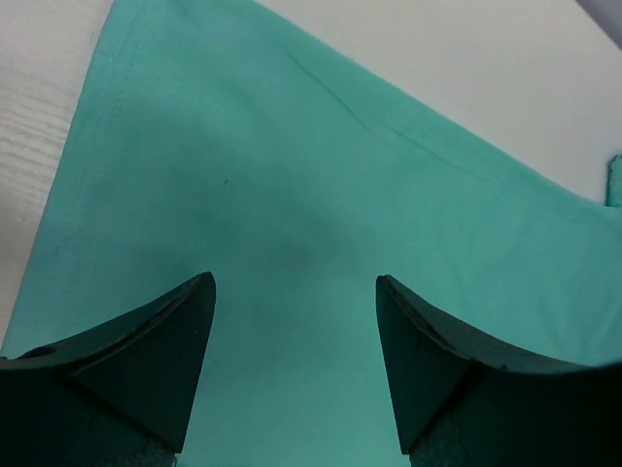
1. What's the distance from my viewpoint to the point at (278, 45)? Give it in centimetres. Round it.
Approximately 19 centimetres
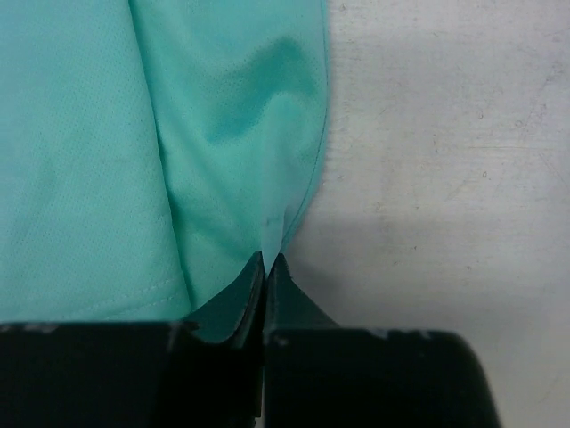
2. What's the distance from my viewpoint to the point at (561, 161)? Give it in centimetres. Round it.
Approximately 16 centimetres
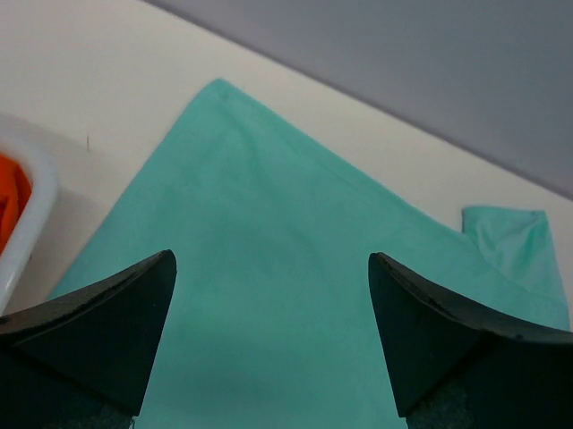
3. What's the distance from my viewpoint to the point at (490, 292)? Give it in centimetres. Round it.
Approximately 43 centimetres
